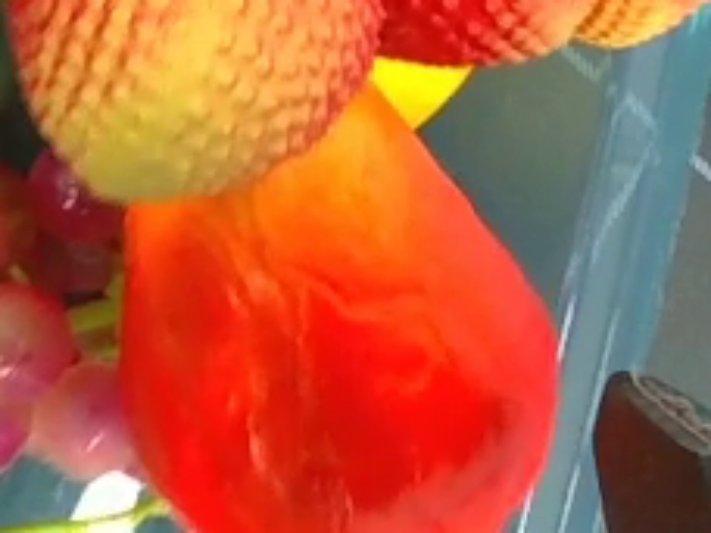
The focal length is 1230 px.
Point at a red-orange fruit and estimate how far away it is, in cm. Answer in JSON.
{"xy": [338, 356], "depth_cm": 14.5}
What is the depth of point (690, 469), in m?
0.11
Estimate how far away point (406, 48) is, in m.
0.13
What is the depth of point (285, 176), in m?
0.14
